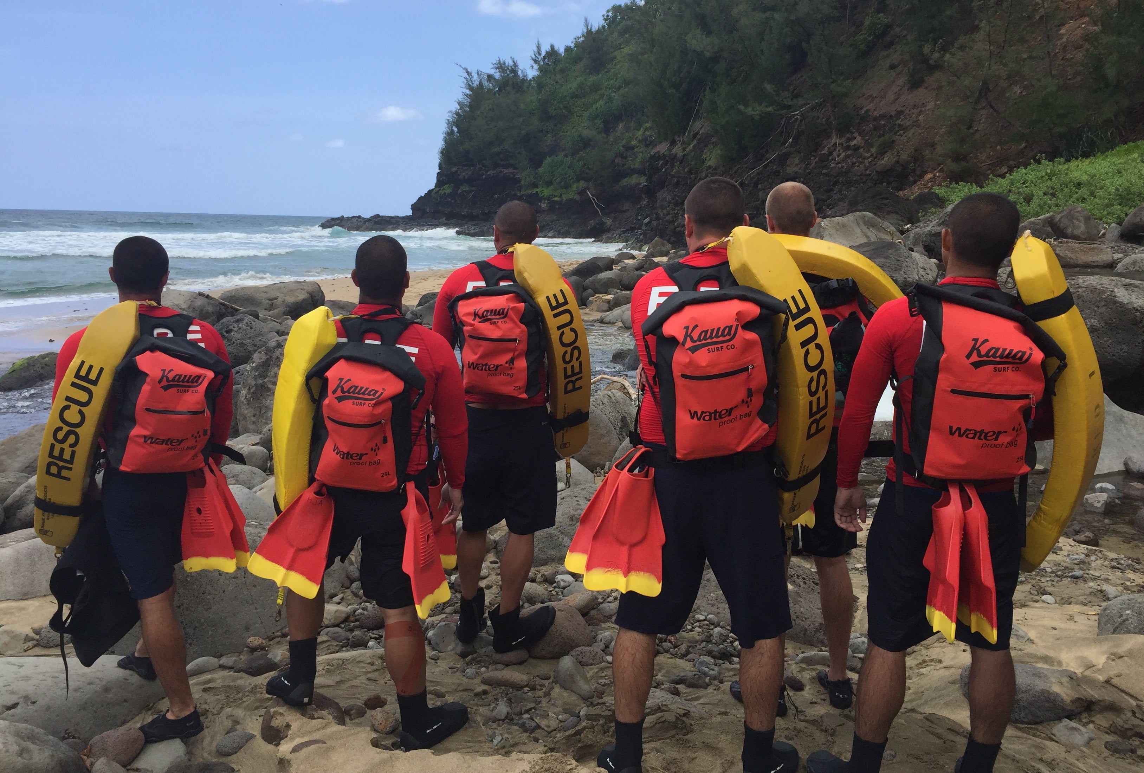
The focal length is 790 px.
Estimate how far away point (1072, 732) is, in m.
3.059
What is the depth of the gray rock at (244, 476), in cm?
643.8
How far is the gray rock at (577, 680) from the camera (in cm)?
357.0
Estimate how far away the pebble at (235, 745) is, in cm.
300.6
